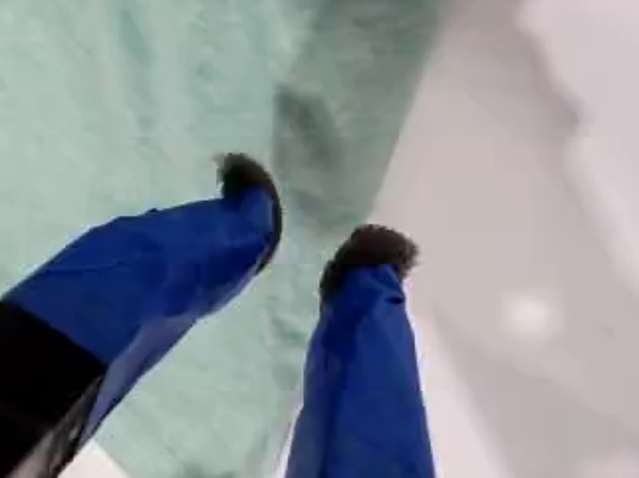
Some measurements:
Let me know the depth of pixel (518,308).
25.6 cm.
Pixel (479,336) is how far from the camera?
26.4 cm.
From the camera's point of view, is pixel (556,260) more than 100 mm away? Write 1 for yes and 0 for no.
1
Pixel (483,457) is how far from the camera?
27.6 cm.
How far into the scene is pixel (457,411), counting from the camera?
27.6 cm.
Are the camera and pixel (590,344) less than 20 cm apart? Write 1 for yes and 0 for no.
0
